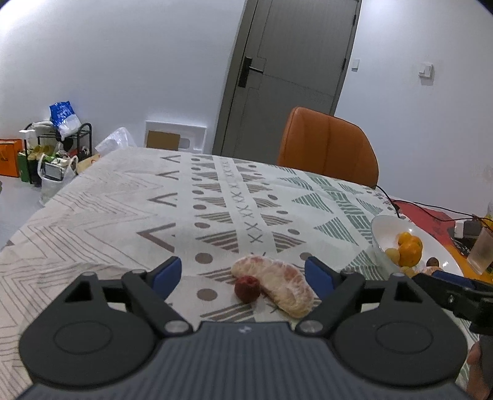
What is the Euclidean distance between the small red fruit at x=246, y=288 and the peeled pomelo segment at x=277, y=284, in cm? 3.3 centimeters
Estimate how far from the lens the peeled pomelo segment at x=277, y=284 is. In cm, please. 21.1 centimeters
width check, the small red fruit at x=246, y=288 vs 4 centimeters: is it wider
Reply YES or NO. NO
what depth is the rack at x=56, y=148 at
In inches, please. 51.0 inches
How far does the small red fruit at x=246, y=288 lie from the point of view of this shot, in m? 0.196 meters
